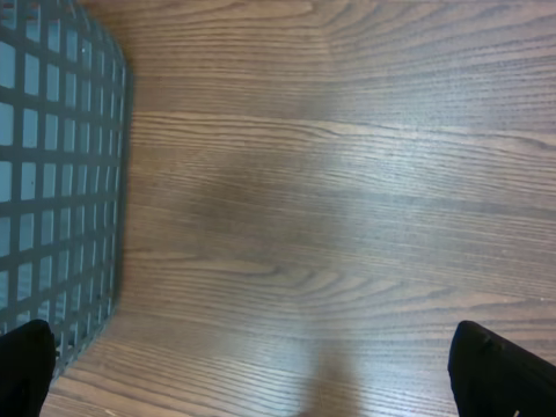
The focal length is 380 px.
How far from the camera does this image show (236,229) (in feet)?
1.414

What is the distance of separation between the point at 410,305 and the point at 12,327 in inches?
14.53

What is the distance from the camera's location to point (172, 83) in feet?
1.406

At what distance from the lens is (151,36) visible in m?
0.427

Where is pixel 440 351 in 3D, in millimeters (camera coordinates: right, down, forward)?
(171, 152, 411)

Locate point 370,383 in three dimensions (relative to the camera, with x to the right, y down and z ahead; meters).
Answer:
(0.101, 0.194, 0.423)

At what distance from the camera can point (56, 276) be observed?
31.1 centimetres

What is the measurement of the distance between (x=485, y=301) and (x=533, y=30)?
0.882 ft

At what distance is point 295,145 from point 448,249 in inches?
7.59

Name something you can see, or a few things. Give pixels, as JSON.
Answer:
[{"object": "grey mesh basket", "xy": [12, 174]}]

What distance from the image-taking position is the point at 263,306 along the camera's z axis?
43.4cm

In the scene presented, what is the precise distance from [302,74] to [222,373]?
14.05 inches

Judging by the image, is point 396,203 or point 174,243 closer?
point 396,203

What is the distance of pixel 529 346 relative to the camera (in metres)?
0.401

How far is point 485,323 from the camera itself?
1.327 feet

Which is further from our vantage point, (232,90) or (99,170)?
(232,90)

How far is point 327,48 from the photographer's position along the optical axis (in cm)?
40.3
